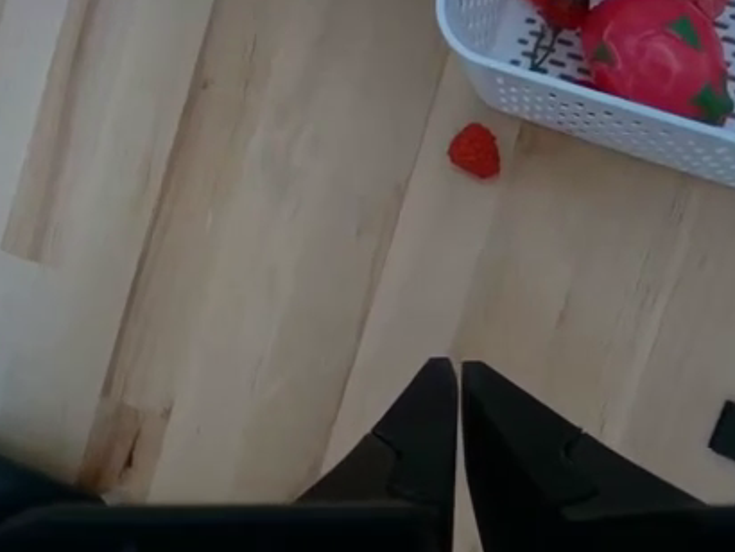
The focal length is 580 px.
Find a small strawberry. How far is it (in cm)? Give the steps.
Pixel: (475, 149)
Opposite edges: (474, 122), (474, 176)
Apparent size = 176 - 122 = 54 px
Actual size ≈ 2.6 cm
Distance from the camera = focal length * actual size / apparent size = 580 * 2.6 / 54 = 27.9 cm
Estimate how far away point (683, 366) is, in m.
0.281
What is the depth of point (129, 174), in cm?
33.4
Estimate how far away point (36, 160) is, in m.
0.345
